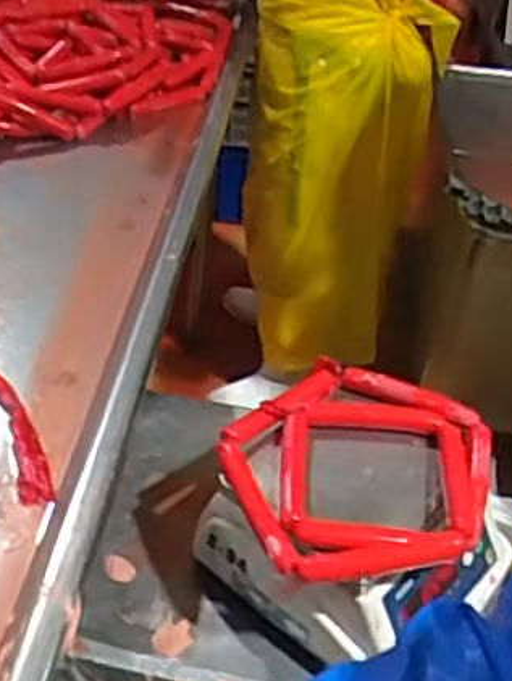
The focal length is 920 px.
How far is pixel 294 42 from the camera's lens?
1.64m

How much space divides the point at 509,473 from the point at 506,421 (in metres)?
0.16

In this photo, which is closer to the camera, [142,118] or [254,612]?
[254,612]

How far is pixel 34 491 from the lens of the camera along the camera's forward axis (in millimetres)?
830

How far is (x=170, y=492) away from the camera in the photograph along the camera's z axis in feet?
3.50

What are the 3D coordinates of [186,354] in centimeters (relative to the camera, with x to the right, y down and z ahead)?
(-15.8, 3.1, 208.4)

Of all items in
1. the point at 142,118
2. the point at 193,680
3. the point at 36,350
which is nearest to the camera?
the point at 193,680

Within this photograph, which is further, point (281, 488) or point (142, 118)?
point (142, 118)

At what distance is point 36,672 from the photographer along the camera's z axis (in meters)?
0.68

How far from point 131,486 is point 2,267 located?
0.32 metres

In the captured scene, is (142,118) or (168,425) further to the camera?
(142,118)

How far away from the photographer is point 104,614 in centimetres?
91.8

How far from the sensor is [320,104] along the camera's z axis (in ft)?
5.68

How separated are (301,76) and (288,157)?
0.630 ft

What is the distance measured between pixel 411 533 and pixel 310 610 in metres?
0.13

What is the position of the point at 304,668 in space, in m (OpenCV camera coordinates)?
(0.045, 0.312, 0.892)

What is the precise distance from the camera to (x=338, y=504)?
85.1 cm

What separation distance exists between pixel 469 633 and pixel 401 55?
1.37 meters

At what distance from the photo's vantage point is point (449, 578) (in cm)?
89.1

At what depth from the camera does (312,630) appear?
2.864 feet

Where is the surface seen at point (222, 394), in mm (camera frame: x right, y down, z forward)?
(-79, 124, 2130)

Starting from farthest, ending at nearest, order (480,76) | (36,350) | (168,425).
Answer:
(480,76)
(168,425)
(36,350)

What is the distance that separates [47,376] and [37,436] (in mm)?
87
